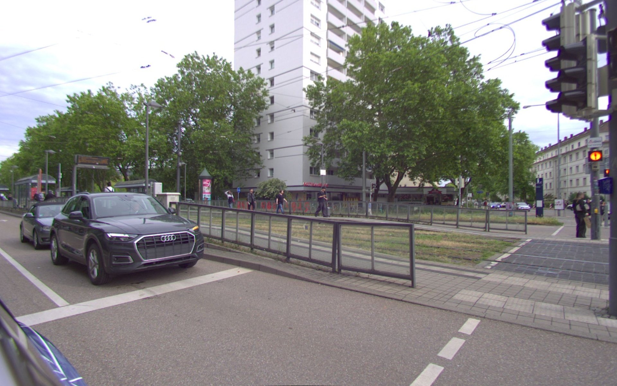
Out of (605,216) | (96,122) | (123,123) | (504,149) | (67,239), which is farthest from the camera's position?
(123,123)

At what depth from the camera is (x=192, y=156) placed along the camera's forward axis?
46.0 metres

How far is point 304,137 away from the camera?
151 ft

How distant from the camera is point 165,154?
45.0 m

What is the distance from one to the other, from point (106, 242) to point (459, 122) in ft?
111

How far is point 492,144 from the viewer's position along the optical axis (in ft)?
101

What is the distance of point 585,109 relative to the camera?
3712 millimetres

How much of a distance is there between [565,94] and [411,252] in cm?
574

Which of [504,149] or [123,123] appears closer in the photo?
[504,149]

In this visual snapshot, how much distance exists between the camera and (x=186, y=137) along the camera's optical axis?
48.5 meters

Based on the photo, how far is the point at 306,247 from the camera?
29.1 feet

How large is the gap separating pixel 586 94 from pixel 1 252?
48.3ft

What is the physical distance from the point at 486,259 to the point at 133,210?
27.4 feet

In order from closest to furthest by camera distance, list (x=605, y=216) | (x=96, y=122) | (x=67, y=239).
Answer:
(x=67, y=239)
(x=605, y=216)
(x=96, y=122)

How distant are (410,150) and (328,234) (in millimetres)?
20137

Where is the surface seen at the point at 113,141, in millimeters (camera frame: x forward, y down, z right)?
(54469, -8373, -32352)

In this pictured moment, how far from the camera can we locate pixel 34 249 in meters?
9.56

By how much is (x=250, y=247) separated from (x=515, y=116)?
3701cm

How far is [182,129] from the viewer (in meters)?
51.9

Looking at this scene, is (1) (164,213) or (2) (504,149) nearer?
(1) (164,213)

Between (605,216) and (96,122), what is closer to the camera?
(605,216)

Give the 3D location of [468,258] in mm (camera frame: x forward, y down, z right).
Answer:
(8201, 1647, 4207)

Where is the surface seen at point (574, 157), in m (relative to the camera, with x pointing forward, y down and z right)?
(76.31, -7.87, 64.33)
